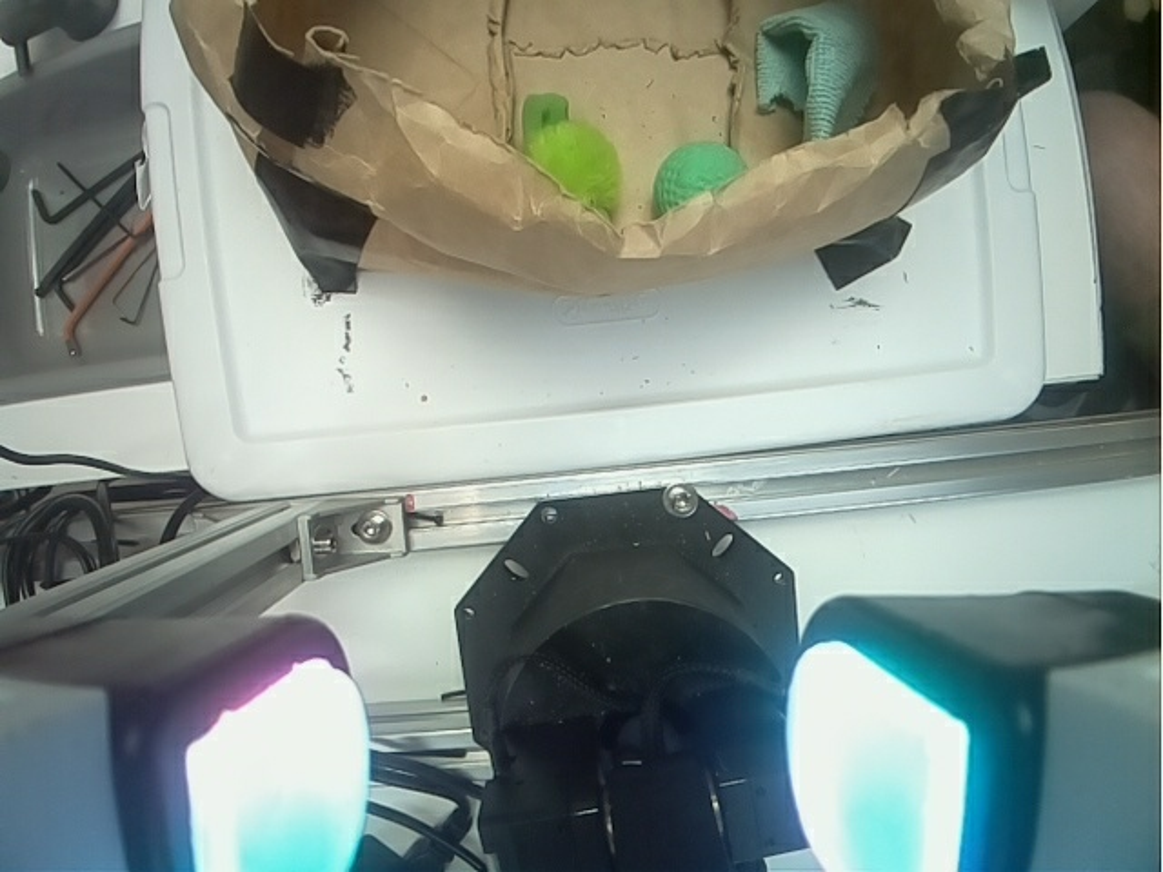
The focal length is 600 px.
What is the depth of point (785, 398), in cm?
27.6
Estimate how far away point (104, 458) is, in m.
0.285
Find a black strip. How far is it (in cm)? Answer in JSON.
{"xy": [297, 100], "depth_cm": 15.0}
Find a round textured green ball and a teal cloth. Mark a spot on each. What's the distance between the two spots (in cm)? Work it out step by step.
Round textured green ball: pixel (700, 168), depth ~ 24.8 cm
Teal cloth: pixel (813, 49), depth ~ 22.8 cm
Offset across the image ~ 6.0 cm
Depth offset = 24.8 - 22.8 = 2.0 cm
Total distance = sqrt(offset across the image**2 + depth offset**2) = sqrt(6.0**2 + 2.0**2) = 6.3 cm
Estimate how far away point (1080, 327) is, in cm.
28.3
